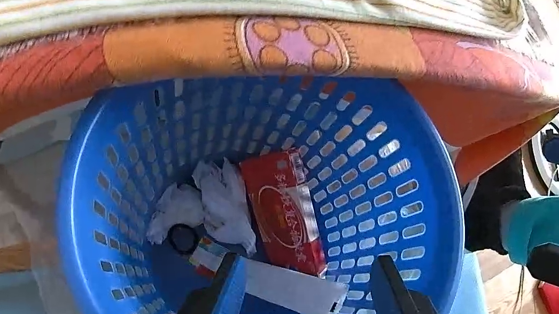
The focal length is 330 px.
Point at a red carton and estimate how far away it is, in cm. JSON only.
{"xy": [285, 212], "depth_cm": 35.1}
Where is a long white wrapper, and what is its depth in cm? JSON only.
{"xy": [294, 293], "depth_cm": 31.6}
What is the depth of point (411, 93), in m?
0.259
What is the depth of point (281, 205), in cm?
35.3
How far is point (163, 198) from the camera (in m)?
0.349
